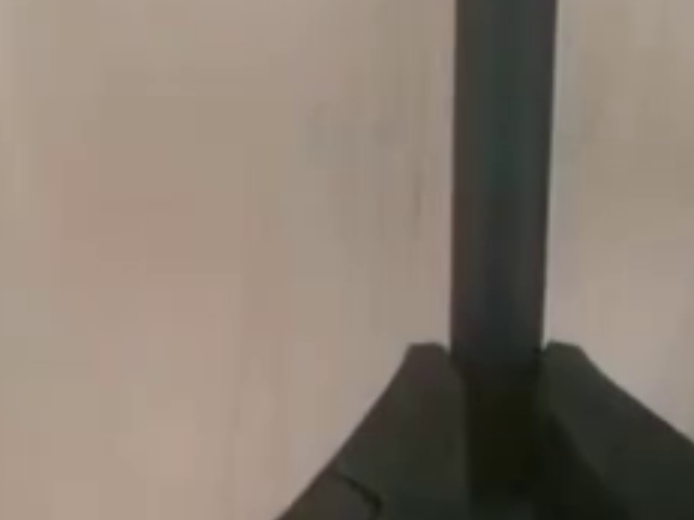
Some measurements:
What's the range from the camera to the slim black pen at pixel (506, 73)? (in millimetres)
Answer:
92
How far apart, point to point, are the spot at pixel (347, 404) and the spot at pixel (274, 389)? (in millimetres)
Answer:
12
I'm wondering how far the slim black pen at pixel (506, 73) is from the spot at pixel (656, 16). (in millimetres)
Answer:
63
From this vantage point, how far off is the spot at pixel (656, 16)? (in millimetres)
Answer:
143
